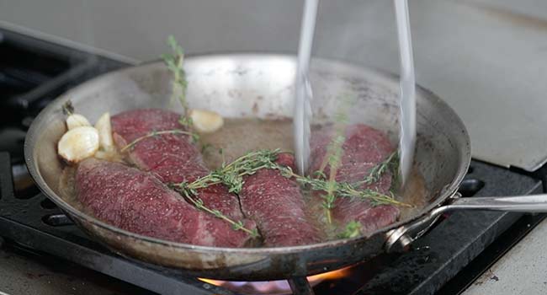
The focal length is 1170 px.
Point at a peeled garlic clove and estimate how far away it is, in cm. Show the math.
Pixel: (78, 144)
Edge pixels: (59, 154), (98, 133)
Size in pixels = √((98 − 59)² + (154 − 133)²) = 44 px
Actual size ≈ 3.0 cm
Distance from the camera = focal length × actual size ÷ size in pixels = 1170 × 3.0 ÷ 44 = 79.8 cm
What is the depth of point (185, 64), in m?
0.875
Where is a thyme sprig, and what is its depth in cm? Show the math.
Pixel: (268, 162)
Edge pixels: (171, 184), (408, 206)
Size in pixels = √((408 − 171)² + (206 − 184)²) = 238 px
Actual size ≈ 15.0 cm
Distance from the camera = focal length × actual size ÷ size in pixels = 1170 × 15.0 ÷ 238 = 73.7 cm
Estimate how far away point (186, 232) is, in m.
0.694
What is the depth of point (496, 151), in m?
0.837
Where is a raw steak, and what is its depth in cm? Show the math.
Pixel: (148, 206)
Edge pixels: (76, 175), (242, 246)
Size in pixels = √((242 − 76)² + (246 − 175)²) = 181 px
Actual size ≈ 11.1 cm
Distance from the camera = focal length × actual size ÷ size in pixels = 1170 × 11.1 ÷ 181 = 71.8 cm
